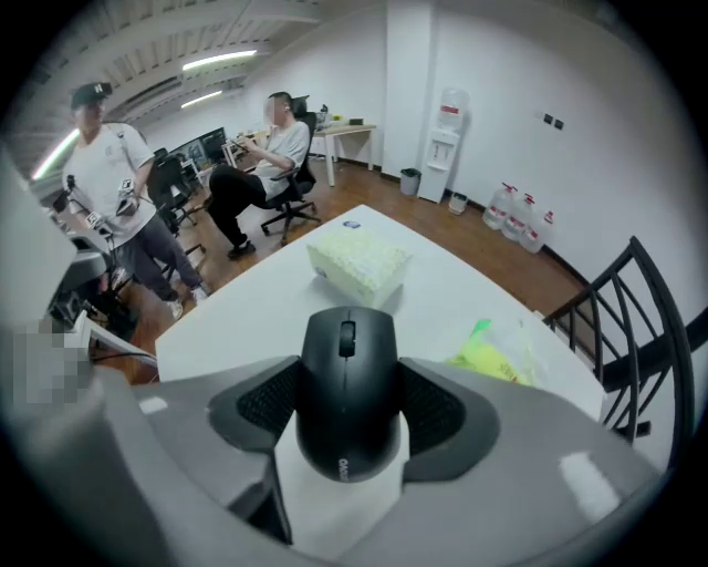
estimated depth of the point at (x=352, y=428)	8.1 centimeters
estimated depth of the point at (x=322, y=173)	269.6 centimeters
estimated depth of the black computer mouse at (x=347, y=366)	9.2 centimeters
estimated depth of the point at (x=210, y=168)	450.9 centimeters
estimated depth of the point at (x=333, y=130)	177.4 centimeters
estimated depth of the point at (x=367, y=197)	204.4 centimeters
